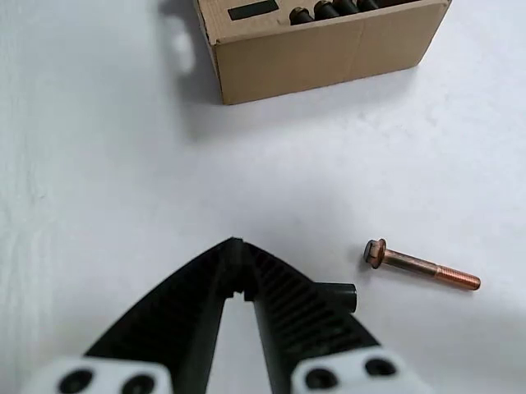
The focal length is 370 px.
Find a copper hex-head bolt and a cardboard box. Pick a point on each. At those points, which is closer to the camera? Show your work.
Copper hex-head bolt: pixel (376, 254), depth ≈ 24.0 cm
Cardboard box: pixel (265, 57), depth ≈ 28.7 cm
Comparison: 24.0 < 28.7
Closer: copper hex-head bolt
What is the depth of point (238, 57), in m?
0.281
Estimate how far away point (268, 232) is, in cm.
26.6
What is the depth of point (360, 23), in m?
0.281
